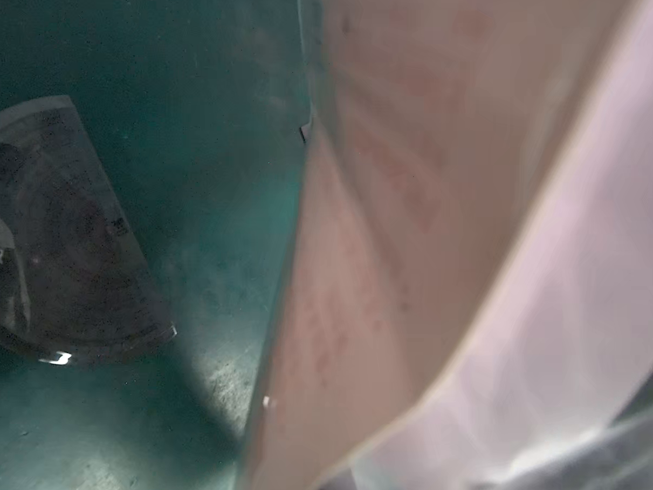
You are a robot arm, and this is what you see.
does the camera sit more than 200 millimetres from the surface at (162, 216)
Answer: no
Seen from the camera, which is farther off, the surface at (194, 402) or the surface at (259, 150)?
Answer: surface at (259, 150)
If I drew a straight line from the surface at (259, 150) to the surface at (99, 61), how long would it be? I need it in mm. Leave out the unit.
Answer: 78
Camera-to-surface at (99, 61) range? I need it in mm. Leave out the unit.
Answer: 143
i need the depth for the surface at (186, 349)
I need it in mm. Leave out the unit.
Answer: 159
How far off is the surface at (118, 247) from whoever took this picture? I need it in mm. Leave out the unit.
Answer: 143
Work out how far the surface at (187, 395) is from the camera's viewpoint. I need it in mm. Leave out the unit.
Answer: 158
